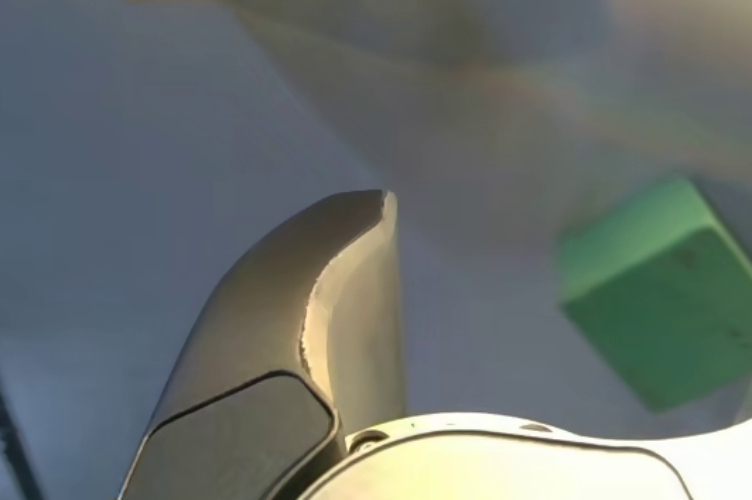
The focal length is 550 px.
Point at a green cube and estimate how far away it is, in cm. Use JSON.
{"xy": [663, 291], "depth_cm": 14.1}
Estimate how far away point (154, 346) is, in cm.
24.6
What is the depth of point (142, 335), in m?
0.246
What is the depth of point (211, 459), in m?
0.065
